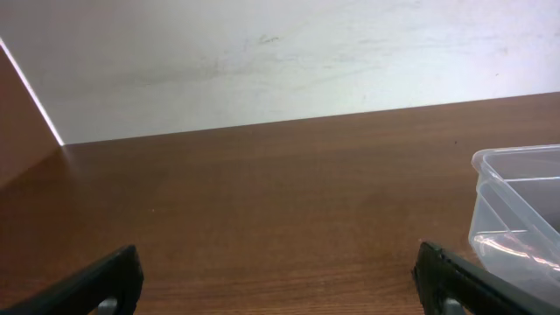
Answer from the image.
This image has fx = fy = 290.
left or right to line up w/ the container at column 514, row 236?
right
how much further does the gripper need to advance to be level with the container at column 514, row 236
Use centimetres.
roughly 8.7 centimetres
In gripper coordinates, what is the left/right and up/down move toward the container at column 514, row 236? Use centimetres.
16.9 centimetres to the right, 6.8 centimetres down
